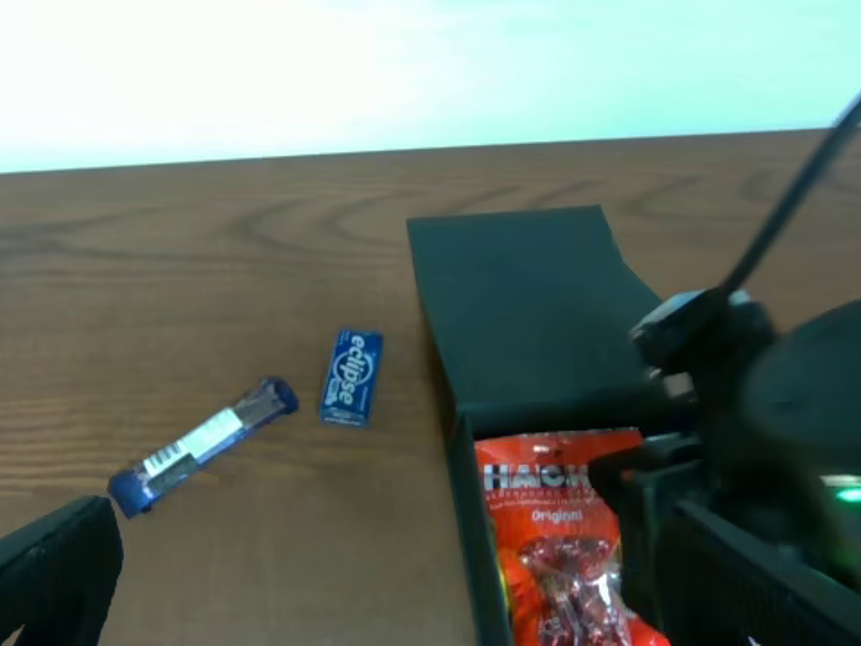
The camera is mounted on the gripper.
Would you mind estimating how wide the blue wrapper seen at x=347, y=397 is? approx. 3.5cm
